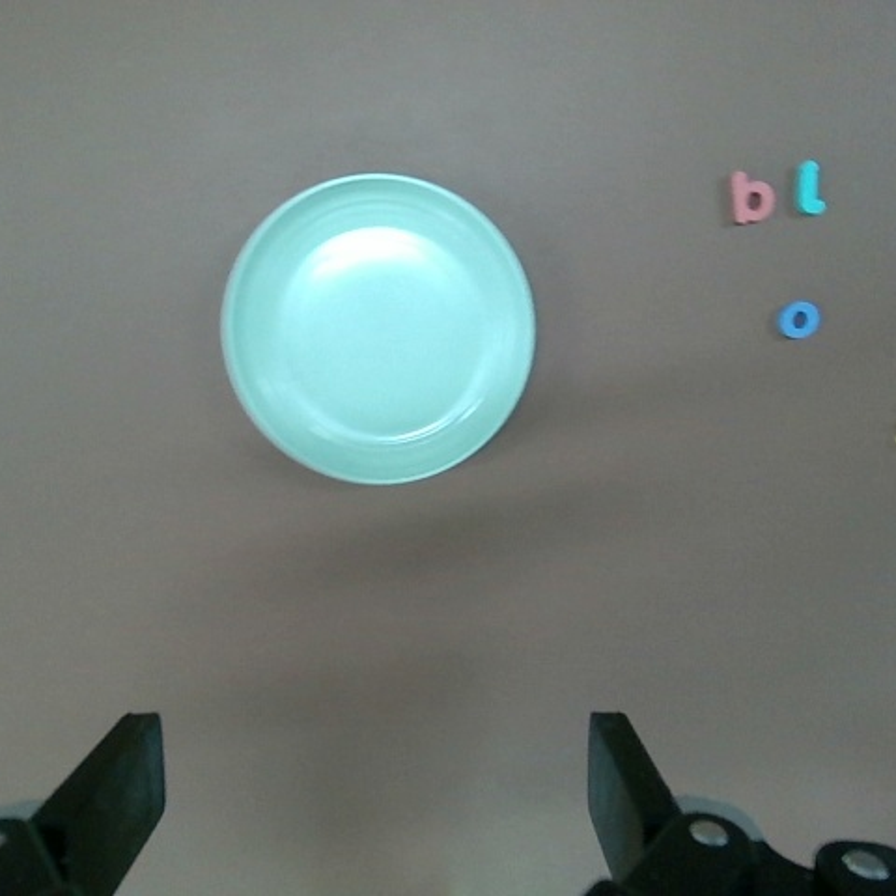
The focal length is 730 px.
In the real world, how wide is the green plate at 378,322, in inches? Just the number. 7.9
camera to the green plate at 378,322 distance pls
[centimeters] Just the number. 48.2
